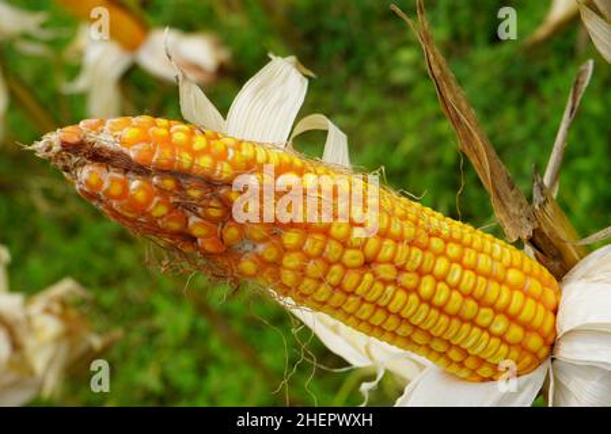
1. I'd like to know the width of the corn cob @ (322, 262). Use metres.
0.045 m
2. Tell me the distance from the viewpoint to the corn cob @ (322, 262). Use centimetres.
43.8 cm
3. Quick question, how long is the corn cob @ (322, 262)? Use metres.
0.180 m
